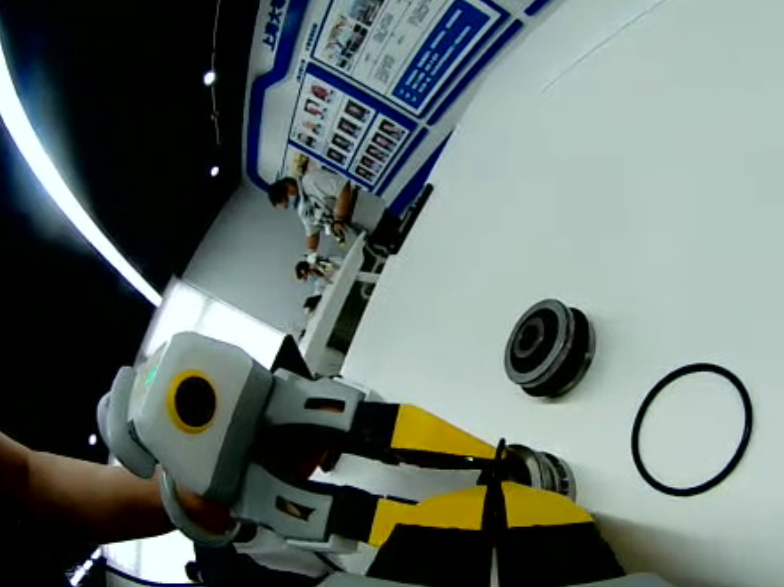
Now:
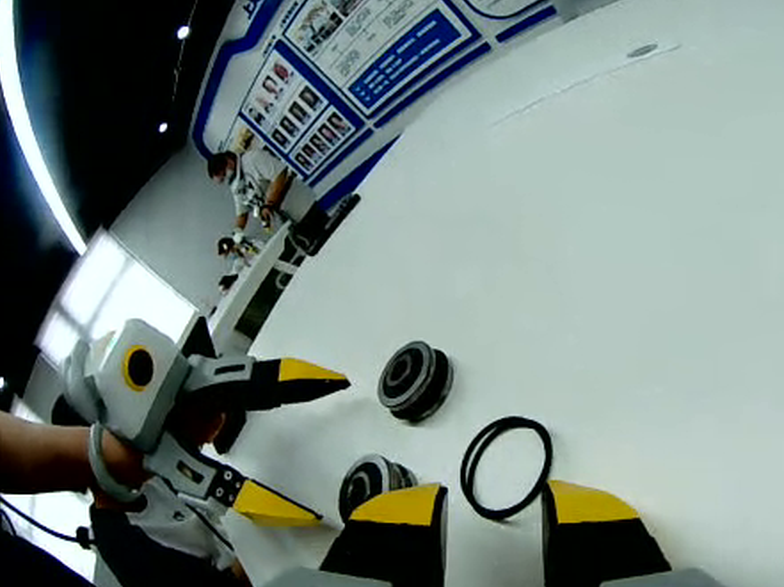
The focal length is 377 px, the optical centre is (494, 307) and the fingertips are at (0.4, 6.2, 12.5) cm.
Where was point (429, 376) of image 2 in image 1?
[570, 337]
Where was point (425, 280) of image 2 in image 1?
[532, 237]
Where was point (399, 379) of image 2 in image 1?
[531, 349]
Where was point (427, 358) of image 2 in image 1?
[563, 317]
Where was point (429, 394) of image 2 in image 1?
[571, 359]
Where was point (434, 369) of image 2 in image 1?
[574, 328]
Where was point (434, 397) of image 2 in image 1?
[577, 362]
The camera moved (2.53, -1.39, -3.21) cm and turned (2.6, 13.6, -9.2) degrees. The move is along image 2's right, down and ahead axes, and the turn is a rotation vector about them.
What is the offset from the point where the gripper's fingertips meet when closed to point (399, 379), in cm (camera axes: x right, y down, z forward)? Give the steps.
In image 1: (531, 349)
Lens distortion: too large to triangulate
Depth by eye ≈ 19.1 cm
Right of the camera ≈ -5.0 cm
Down from the camera ≈ 3.8 cm
Offset = (right, down, depth) - fingertips = (-5.0, 3.8, 19.1) - (0.4, 6.2, 12.5) = (-5.4, -2.4, 6.6) cm
Is that point where the fingertips would close? no
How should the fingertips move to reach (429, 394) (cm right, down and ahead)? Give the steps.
In image 1: (571, 359)
Lens distortion: too large to triangulate
Depth by eye ≈ 18.7 cm
Right of the camera = (x - centre x) × depth / focal length = (429 - 494) × 18.7 / 377 = -3.2 cm
Down from the camera = (y - centre y) × depth / focal length = (394 - 307) × 18.7 / 377 = 4.3 cm
Offset = (right, down, depth) - fingertips = (-3.2, 4.3, 18.7) - (0.4, 6.2, 12.5) = (-3.6, -1.9, 6.2) cm
Is that point where the fingertips would close? no
